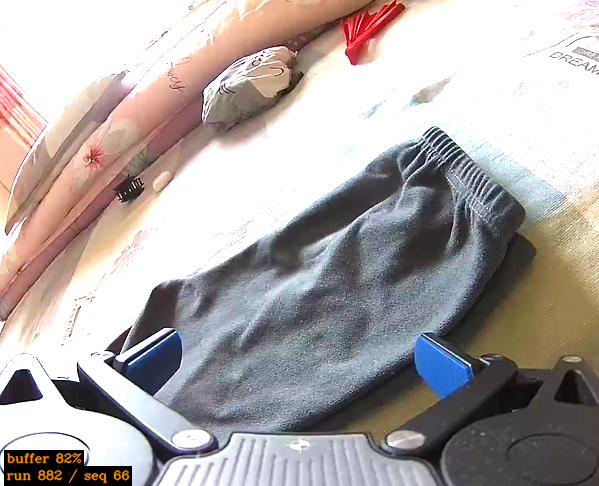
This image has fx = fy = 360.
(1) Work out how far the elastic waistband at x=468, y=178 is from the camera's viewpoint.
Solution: 19.3 centimetres
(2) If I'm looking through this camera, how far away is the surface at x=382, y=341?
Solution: 19.0 centimetres
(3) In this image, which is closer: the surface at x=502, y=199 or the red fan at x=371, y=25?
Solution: The surface at x=502, y=199
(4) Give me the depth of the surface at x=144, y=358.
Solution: 10.2 centimetres
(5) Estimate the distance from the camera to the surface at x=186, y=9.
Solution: 211.7 centimetres
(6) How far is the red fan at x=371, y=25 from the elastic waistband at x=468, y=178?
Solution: 56.1 centimetres
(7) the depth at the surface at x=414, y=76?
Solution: 38.7 centimetres
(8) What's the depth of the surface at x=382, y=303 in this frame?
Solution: 20.7 centimetres
